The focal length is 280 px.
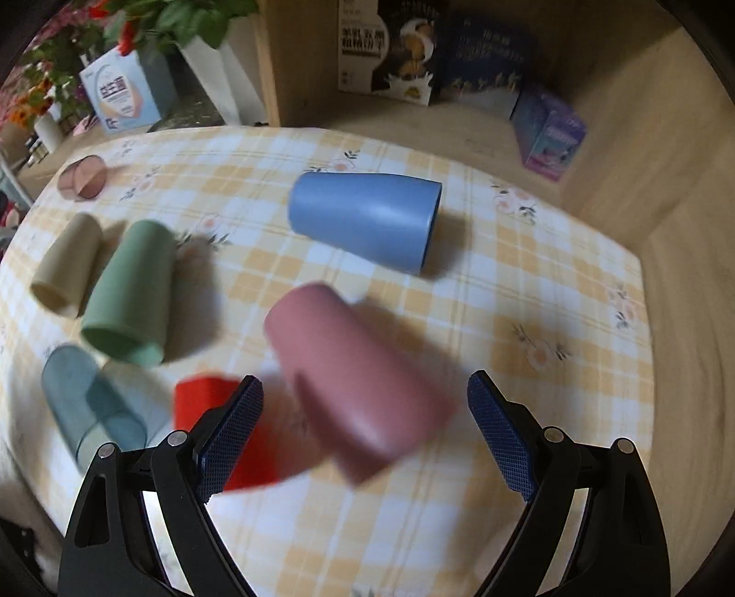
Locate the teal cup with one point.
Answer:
(92, 408)

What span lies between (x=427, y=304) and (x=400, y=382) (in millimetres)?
104

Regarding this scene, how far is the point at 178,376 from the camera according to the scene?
185mm

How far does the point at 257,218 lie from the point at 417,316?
0.566 ft

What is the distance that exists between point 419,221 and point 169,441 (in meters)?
0.17

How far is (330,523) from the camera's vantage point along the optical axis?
150 mm

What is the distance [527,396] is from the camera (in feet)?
0.63

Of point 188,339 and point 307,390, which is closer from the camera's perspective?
point 307,390

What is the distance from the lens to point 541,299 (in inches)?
9.07

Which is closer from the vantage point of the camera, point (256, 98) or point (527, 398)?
point (527, 398)

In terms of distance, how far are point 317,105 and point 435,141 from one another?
0.19 metres

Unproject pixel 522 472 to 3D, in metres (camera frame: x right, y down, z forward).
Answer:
(0.046, 0.049, 0.063)

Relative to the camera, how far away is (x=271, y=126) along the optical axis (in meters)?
0.31

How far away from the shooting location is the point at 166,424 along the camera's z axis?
16.7 centimetres

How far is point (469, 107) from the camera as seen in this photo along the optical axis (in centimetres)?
42.6

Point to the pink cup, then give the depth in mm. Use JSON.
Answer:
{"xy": [353, 385], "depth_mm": 133}

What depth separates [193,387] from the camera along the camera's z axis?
0.452 ft

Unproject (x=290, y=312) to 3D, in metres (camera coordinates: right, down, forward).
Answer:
(-0.041, 0.004, 0.157)

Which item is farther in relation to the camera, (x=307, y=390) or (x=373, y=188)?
(x=373, y=188)
